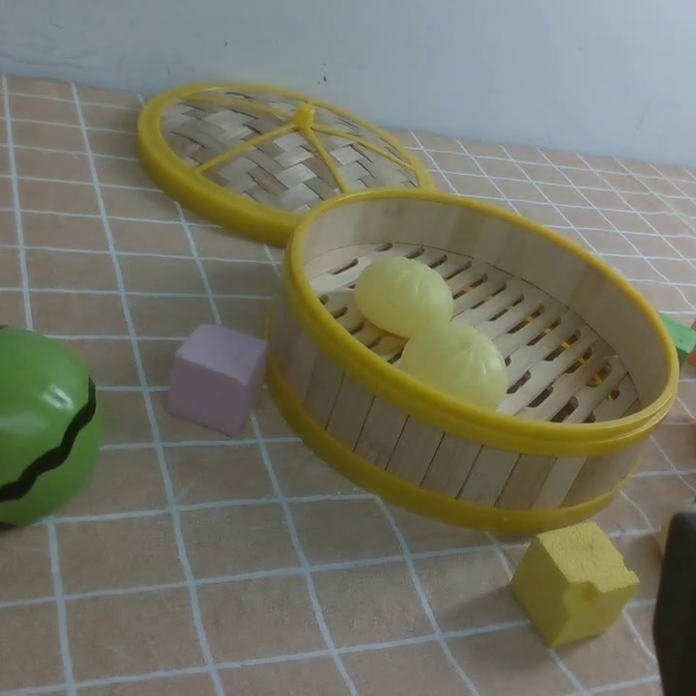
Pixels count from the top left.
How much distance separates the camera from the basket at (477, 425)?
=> The basket at (477, 425) lies at roughly 37.9 centimeters from the camera.
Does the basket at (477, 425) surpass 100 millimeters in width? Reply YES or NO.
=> YES
